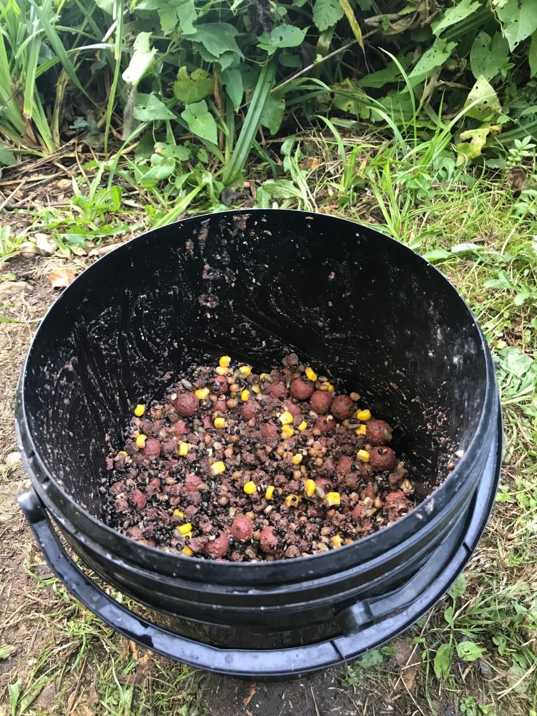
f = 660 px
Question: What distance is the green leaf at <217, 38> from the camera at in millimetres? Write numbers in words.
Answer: five hundred eighty-one millimetres

